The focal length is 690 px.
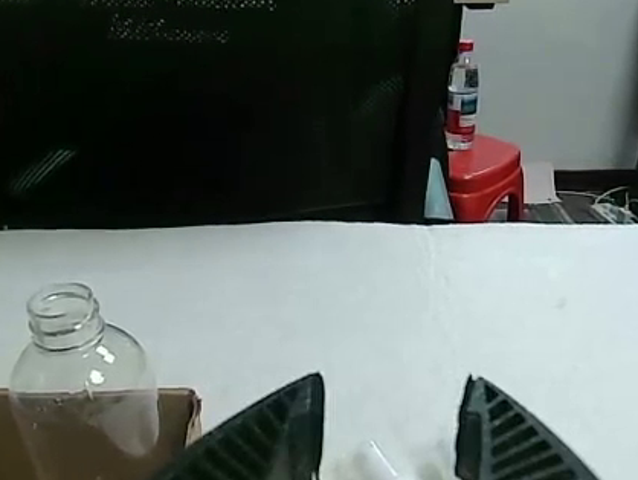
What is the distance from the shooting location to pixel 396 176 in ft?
1.944

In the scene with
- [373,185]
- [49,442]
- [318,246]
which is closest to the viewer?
[49,442]

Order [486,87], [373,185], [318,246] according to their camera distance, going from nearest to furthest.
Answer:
[318,246], [373,185], [486,87]

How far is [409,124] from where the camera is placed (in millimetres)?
564

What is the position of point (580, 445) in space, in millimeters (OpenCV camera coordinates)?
(112, 88, 290)

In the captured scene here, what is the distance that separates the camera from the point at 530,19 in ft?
5.160

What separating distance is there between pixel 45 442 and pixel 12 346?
181 mm

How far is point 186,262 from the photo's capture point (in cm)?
43.7

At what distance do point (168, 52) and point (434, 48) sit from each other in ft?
0.661

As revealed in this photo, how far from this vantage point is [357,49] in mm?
536

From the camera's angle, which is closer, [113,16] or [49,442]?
[49,442]

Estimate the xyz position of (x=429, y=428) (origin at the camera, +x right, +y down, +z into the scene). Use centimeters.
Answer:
(4.9, 8.4, 30.1)

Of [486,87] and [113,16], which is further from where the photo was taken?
[486,87]

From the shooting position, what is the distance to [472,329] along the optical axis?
365 mm

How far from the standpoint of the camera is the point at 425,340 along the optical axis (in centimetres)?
35.8

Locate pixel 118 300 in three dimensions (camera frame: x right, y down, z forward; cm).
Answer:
(-11.6, 3.5, 40.3)

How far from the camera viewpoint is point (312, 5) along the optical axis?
51.6 cm

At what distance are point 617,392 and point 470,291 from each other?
103mm

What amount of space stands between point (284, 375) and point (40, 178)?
1.193 feet

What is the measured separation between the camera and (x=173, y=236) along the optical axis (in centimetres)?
46.8

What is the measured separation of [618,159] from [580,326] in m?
1.509

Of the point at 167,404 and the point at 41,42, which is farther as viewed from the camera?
the point at 41,42

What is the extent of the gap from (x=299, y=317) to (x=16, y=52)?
0.328m
